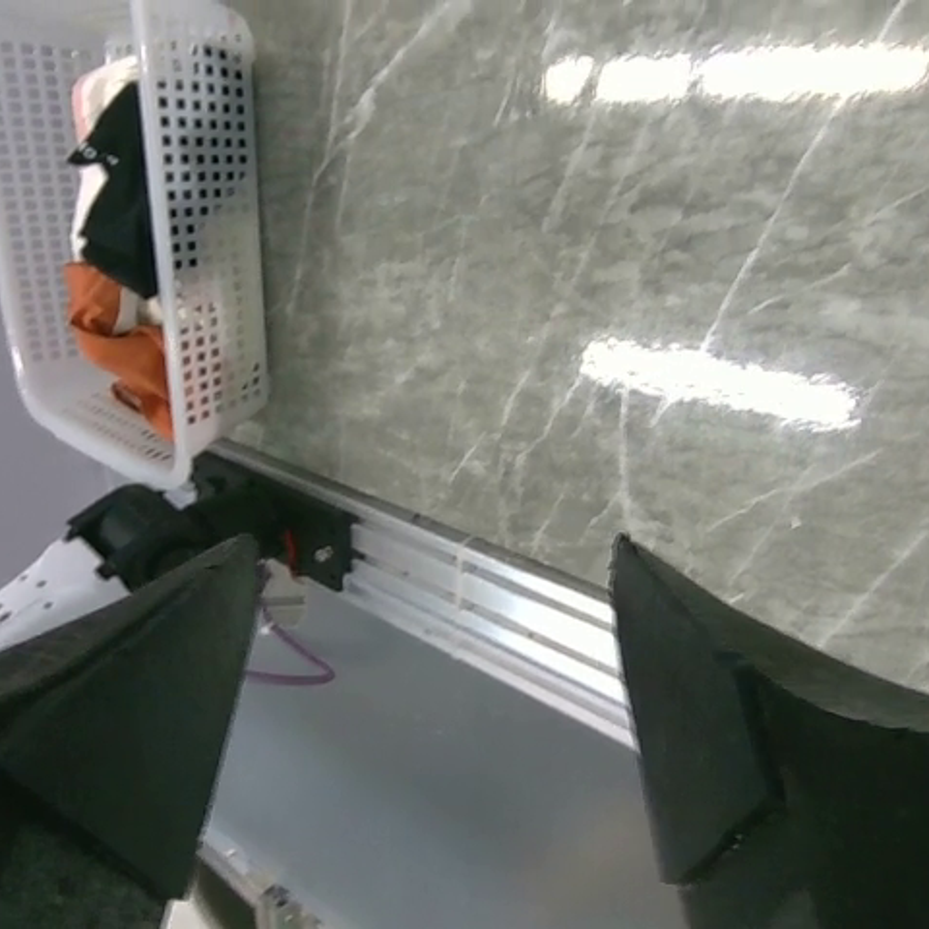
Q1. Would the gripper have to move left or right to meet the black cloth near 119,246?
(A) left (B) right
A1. (A)

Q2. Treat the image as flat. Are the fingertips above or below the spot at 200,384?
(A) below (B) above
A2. (A)

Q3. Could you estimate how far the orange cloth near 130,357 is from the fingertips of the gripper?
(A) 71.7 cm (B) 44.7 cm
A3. (B)

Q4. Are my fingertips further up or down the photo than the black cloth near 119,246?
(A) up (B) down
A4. (B)

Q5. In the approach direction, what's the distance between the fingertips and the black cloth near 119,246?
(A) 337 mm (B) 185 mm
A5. (A)

